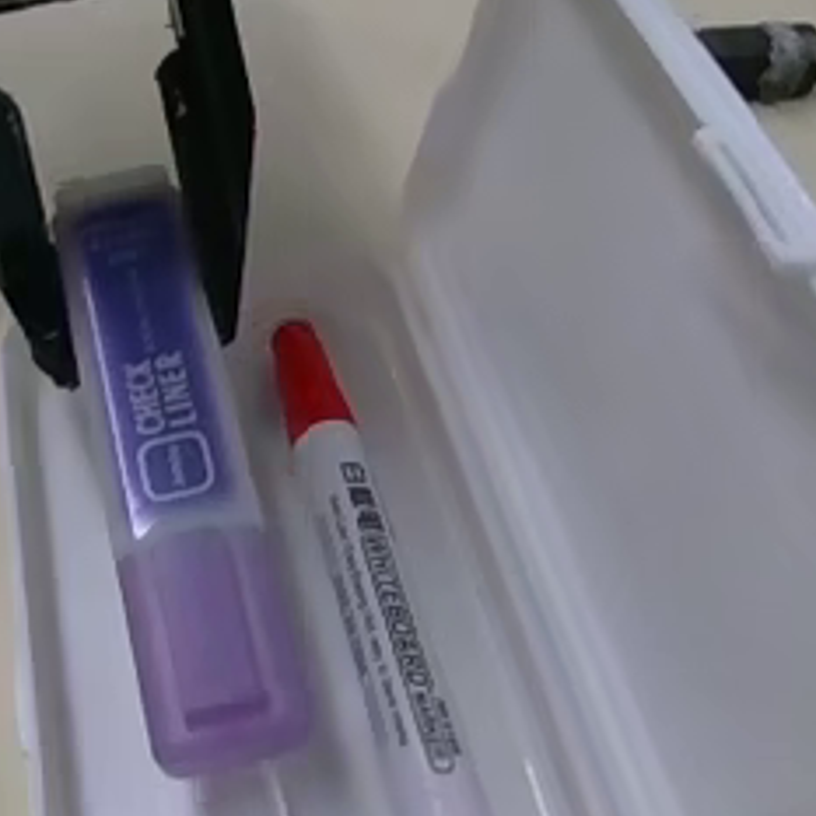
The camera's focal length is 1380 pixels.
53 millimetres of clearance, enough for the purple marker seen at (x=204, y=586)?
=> yes
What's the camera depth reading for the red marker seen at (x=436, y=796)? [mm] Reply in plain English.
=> Measured from the camera, the red marker seen at (x=436, y=796) is 223 millimetres away.
